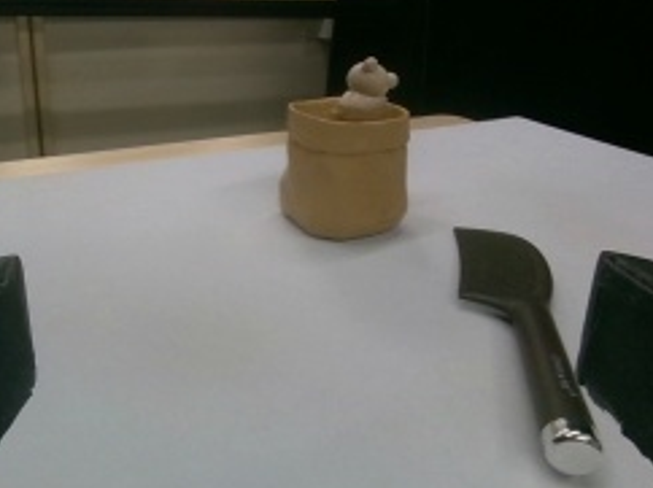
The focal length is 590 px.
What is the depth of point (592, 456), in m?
0.201
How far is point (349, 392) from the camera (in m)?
0.248
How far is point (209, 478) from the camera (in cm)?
20.4
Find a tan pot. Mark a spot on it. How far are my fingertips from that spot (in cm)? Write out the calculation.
Where the fingertips would meet: pixel (295, 279), depth: about 11.4 cm
Tan pot: pixel (346, 173), depth: about 35.3 cm
Forward = object depth - fingertip depth = 35.3 - 11.4 = 23.9 cm
Right of the fingertips: about 5.1 cm
Down from the fingertips: about -4.7 cm
Total distance = sqrt(forward^2 + right^2 + down^2) = sqrt(23.9^2 + 5.1^2 + (-4.7)^2) = 24.9 cm
